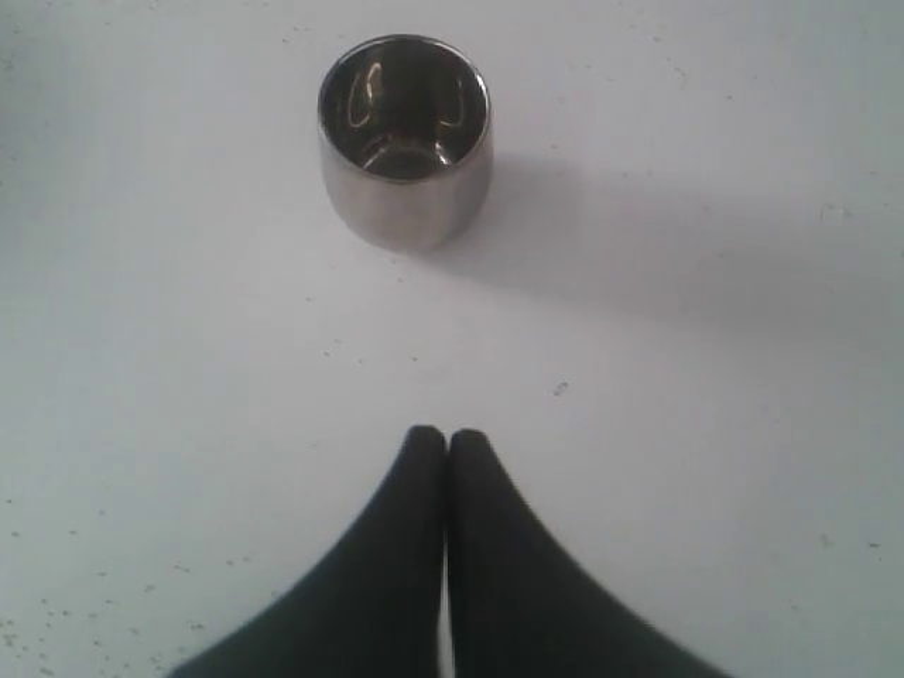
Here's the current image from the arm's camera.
Determine whether the upright cup seen at (404,140) is wider than 89 mm.
No
